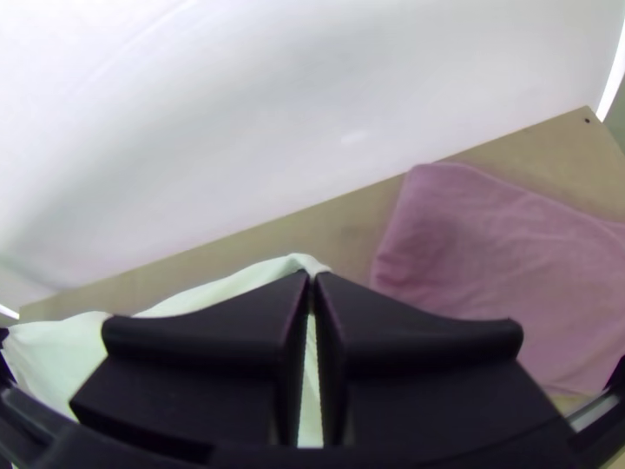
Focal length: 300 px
From the lens, the mauve cloth at (x=539, y=268) is about 161mm away.
From the lens, the surface at (x=523, y=173) is about 215mm away.
From the lens, the surface at (x=506, y=92) is about 263mm away.
From the lens, the surface at (x=536, y=251) is about 165mm away.
From the lens, the surface at (x=145, y=211) is about 333mm away.
From the lens, the surface at (x=516, y=154) is about 223mm away.
The camera depth at the surface at (x=400, y=134) is 293mm.
